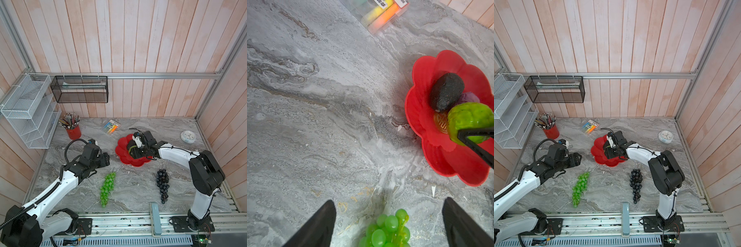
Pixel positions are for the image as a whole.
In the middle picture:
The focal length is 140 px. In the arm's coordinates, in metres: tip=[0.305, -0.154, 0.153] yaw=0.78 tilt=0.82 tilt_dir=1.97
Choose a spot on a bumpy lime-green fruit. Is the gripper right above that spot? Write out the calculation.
Bumpy lime-green fruit: pixel (471, 122)
Going straight down, the gripper lands at: (356, 183)
Offset right in the image ≈ 0.149 m
Offset up in the image ≈ 0.084 m
Image right, in the arm's axes = (cos(yaw), sin(yaw)) = (cos(0.78), sin(0.78)) = (0.711, 0.703)
Image up, in the arm's axes = (-sin(yaw), cos(yaw)) = (-0.703, 0.711)
Move = offset right * image right + offset up * image up = 0.149 * (0.711, 0.703) + 0.084 * (-0.703, 0.711) = (0.047, 0.164) m
Goal = tip + move = (0.305, -0.154) + (0.047, 0.164) = (0.352, 0.010) m
Distance to move = sqrt(0.047^2 + 0.164^2) = 0.171 m
Lined up (within 0.02 m)? 0.171 >= 0.02, so no
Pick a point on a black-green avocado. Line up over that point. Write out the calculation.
Black-green avocado: pixel (446, 90)
Going straight down, the gripper lands at: (356, 183)
Offset right in the image ≈ 0.149 m
Offset up in the image ≈ 0.154 m
Image right, in the arm's axes = (cos(yaw), sin(yaw)) = (cos(0.78), sin(0.78)) = (0.711, 0.703)
Image up, in the arm's axes = (-sin(yaw), cos(yaw)) = (-0.703, 0.711)
Move = offset right * image right + offset up * image up = 0.149 * (0.711, 0.703) + 0.154 * (-0.703, 0.711) = (-0.002, 0.214) m
Goal = tip + move = (0.305, -0.154) + (-0.002, 0.214) = (0.303, 0.060) m
Distance to move = sqrt((-0.002)^2 + 0.214^2) = 0.214 m
Lined up before moving (within 0.02 m)? 0.214 >= 0.02, so no
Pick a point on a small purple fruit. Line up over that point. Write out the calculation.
Small purple fruit: pixel (470, 98)
Going straight down, the gripper lands at: (356, 183)
Offset right in the image ≈ 0.208 m
Offset up in the image ≈ 0.149 m
Image right, in the arm's axes = (cos(yaw), sin(yaw)) = (cos(0.78), sin(0.78)) = (0.711, 0.703)
Image up, in the arm's axes = (-sin(yaw), cos(yaw)) = (-0.703, 0.711)
Move = offset right * image right + offset up * image up = 0.208 * (0.711, 0.703) + 0.149 * (-0.703, 0.711) = (0.043, 0.252) m
Goal = tip + move = (0.305, -0.154) + (0.043, 0.252) = (0.348, 0.098) m
Distance to move = sqrt(0.043^2 + 0.252^2) = 0.256 m
Lined up before moving (within 0.02 m)? 0.256 >= 0.02, so no
